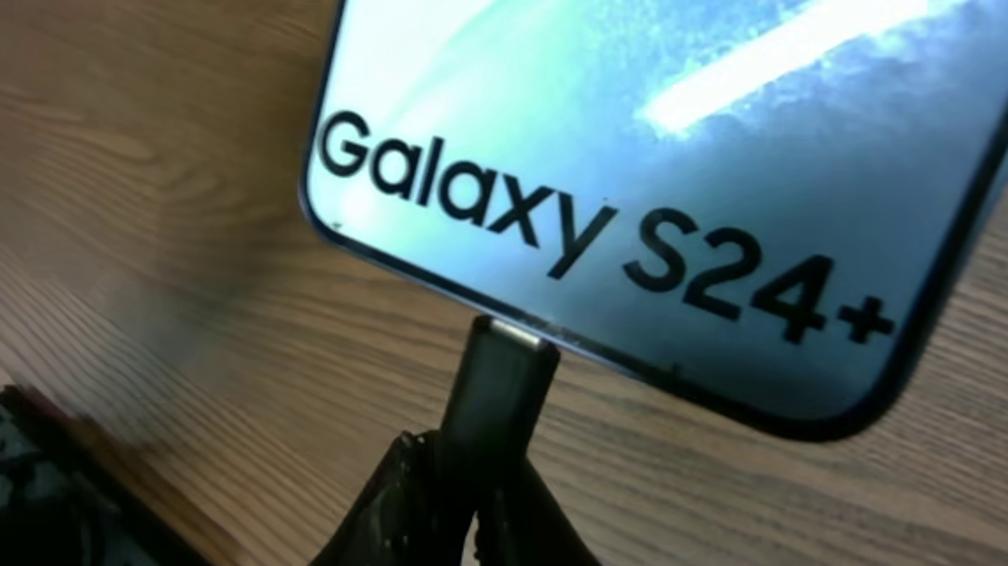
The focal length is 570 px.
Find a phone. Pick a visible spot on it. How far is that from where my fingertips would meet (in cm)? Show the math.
Where the fingertips would meet: pixel (469, 469), depth ≈ 9.5 cm
Phone: pixel (670, 143), depth ≈ 6.0 cm
Ahead = object depth − fingertip depth = 6.0 − 9.5 = -3.5 cm
Right of the fingertips ≈ 2.1 cm
Down from the fingertips ≈ -4.7 cm
Distance = √(ahead² + right² + down²) = √((-3.5)² + 2.1² + (-4.7)²) = 6.2 cm
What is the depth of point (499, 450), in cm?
7.6
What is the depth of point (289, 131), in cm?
35.1
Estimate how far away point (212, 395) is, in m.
0.35
